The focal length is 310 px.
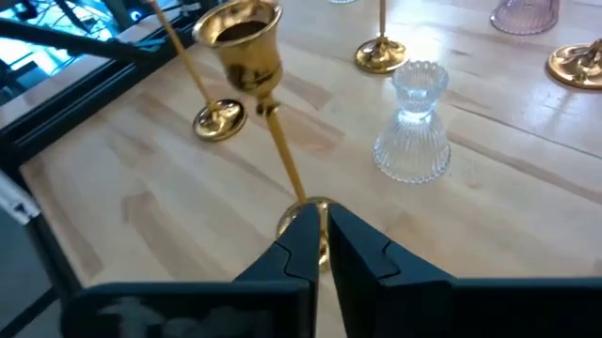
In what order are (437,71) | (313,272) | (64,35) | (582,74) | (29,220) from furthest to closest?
(64,35), (29,220), (582,74), (437,71), (313,272)

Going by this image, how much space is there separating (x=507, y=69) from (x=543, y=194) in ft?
0.513

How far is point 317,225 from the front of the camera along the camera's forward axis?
0.085 m

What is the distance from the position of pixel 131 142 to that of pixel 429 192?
0.347m

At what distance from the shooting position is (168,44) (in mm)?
469

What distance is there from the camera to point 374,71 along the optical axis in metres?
0.363

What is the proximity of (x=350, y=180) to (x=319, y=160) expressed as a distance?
0.040 m

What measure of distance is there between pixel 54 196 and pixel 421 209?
39.8 centimetres

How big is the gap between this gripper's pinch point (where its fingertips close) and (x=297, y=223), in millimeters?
25

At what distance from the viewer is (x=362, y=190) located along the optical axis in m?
0.276

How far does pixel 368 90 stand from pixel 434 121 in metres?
0.111

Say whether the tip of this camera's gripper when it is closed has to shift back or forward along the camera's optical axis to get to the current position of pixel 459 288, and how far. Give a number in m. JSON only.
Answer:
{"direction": "back", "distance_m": 0.073}

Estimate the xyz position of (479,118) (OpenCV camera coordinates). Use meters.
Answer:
(0.175, -0.047, 0.296)

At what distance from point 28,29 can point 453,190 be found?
481 millimetres

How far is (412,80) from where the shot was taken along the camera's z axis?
220 mm

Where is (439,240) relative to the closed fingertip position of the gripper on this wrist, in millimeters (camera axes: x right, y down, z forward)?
(98, 39, 127)

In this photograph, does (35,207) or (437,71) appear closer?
(437,71)

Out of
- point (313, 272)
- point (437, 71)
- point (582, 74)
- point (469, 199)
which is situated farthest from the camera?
point (582, 74)

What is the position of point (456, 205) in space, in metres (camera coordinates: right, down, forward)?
(0.129, 0.031, 0.250)

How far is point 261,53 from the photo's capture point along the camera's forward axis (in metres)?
0.111

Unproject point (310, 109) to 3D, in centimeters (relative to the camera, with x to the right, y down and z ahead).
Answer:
(1.3, -6.6, 35.1)

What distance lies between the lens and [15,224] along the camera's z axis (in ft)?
1.101

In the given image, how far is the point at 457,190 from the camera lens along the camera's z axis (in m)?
0.257

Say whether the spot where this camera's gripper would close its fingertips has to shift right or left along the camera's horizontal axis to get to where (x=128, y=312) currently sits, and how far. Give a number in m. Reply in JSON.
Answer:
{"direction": "left", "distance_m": 0.029}

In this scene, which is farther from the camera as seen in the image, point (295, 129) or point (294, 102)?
point (294, 102)

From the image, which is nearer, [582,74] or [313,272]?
[313,272]

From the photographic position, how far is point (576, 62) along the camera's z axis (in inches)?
11.79
